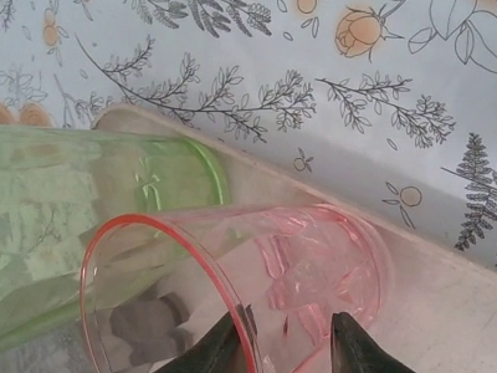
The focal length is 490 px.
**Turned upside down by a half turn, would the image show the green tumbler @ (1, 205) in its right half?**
yes

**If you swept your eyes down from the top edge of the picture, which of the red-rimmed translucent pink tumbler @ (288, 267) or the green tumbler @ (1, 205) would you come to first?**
the green tumbler

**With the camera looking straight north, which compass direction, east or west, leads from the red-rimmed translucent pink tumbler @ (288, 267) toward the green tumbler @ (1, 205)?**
west

